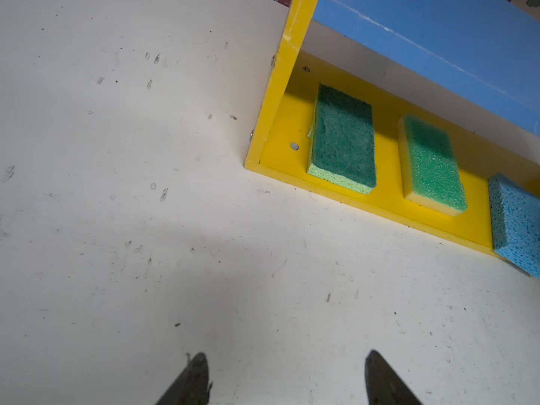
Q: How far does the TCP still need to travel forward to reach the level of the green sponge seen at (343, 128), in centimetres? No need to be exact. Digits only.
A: 22
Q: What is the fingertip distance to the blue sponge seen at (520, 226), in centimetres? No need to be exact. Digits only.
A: 36
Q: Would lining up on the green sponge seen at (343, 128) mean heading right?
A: Yes
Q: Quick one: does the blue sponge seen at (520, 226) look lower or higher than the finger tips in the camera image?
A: Higher
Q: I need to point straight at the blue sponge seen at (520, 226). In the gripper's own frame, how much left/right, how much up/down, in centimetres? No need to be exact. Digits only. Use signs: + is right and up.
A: (29, -6)
